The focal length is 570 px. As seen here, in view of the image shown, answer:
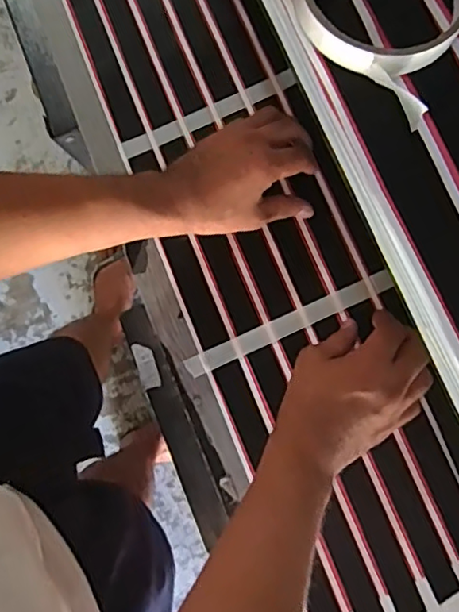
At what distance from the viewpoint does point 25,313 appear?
142.7cm

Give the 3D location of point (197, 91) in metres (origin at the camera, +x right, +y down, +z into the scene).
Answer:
(-0.034, -0.228, 0.580)

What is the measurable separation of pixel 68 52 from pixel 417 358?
493 mm

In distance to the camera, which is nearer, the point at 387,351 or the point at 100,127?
the point at 387,351

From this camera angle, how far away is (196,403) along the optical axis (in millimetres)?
569

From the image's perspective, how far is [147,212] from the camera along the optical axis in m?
0.458

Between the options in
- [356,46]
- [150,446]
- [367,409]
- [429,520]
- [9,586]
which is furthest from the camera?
[150,446]

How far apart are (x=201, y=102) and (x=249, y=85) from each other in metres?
0.054

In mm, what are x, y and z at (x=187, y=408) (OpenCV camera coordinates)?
(-38, 91, 572)

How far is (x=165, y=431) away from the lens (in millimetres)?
587

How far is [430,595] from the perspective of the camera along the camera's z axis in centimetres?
53.8

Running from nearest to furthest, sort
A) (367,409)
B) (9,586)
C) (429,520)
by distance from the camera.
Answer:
(9,586), (367,409), (429,520)

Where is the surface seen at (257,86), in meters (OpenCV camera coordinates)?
(0.029, -0.228, 0.563)

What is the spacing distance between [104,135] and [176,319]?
0.679 feet

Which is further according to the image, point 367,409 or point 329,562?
point 329,562

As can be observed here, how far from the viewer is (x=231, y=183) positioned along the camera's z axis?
18.44 inches

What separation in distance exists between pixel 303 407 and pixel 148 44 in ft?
1.363

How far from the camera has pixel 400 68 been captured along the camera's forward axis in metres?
0.248

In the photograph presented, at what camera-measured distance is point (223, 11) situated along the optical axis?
23.05 inches

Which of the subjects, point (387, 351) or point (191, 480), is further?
point (191, 480)

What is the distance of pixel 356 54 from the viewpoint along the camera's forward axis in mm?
241

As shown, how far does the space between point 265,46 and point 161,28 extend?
12.4 centimetres

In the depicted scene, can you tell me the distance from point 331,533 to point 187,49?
1.666ft
